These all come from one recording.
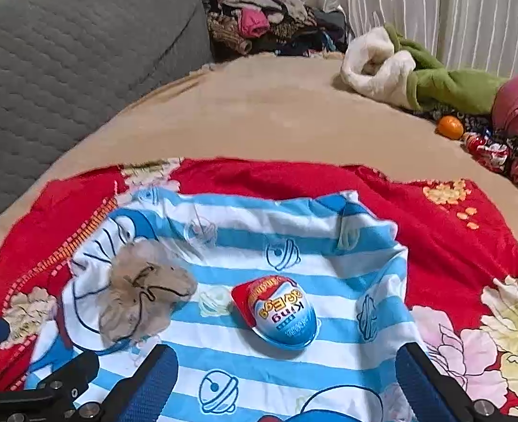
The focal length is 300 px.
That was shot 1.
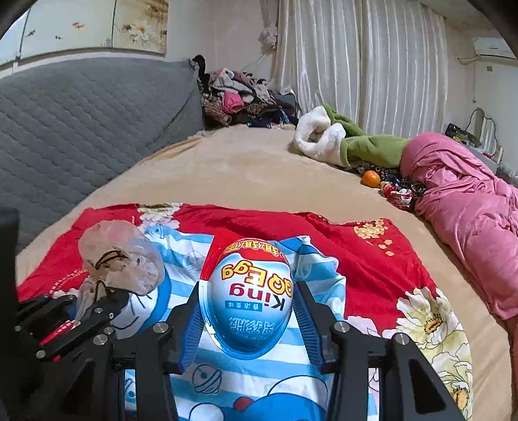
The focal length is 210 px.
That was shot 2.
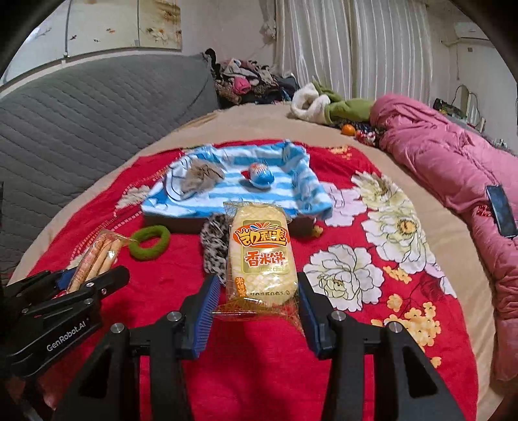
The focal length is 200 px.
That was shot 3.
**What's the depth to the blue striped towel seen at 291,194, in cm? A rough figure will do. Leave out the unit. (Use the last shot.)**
39

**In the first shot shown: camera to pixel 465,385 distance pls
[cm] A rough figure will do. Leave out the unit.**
17

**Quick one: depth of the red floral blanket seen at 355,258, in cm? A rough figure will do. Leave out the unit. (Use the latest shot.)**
25

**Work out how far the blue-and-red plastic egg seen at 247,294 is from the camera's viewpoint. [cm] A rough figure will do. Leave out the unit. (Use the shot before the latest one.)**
8

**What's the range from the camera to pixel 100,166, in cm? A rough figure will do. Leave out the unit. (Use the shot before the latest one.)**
66

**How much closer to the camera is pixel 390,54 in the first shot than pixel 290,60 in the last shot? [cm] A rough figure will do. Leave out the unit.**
105

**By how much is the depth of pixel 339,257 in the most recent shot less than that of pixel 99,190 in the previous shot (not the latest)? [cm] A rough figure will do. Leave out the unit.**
33

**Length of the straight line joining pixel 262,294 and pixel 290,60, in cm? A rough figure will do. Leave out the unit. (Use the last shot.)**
276

